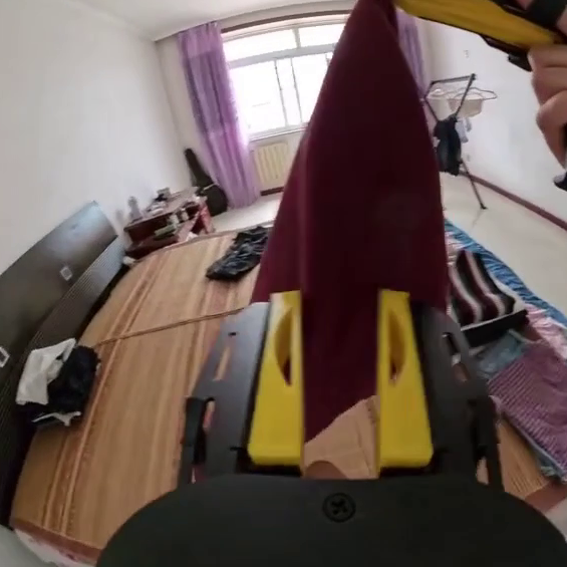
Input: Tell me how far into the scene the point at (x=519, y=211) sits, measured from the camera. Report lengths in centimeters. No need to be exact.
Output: Roughly 244 centimeters
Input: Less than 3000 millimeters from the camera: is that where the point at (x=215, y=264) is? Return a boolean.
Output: True
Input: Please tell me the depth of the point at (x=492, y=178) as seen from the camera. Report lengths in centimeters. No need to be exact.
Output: Roughly 288 centimeters
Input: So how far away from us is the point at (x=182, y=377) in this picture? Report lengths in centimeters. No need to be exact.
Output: Roughly 112 centimeters
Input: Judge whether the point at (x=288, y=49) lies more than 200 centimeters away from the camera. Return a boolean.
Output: True
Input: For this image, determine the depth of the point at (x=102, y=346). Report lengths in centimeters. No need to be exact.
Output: Roughly 146 centimeters
